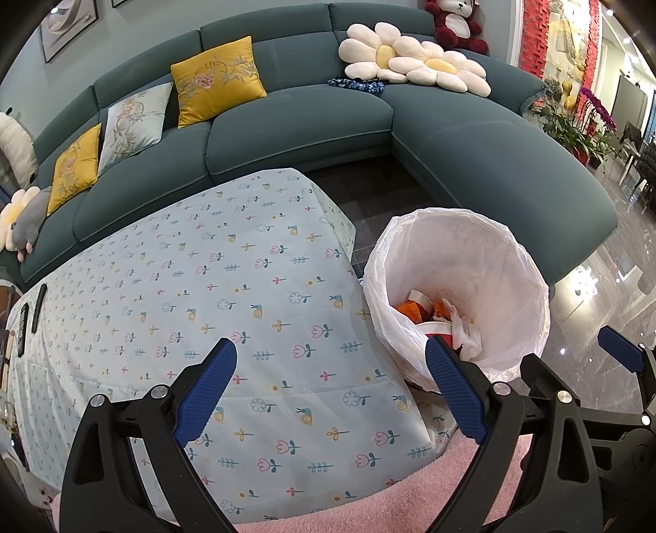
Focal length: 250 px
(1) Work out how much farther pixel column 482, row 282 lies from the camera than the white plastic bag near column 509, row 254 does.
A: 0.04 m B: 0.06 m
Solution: B
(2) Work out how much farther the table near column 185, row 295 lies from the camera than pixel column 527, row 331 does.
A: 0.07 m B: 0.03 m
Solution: A
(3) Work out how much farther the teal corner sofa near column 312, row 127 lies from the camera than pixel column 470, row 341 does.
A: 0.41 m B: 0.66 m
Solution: A
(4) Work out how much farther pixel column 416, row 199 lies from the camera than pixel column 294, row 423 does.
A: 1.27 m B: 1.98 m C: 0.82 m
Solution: C
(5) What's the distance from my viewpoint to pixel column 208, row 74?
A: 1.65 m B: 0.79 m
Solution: B
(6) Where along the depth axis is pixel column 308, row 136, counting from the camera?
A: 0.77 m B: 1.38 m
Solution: A
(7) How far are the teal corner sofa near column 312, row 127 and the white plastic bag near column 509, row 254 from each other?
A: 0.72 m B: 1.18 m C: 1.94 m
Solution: A
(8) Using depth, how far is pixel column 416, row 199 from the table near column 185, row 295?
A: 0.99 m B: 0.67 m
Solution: A
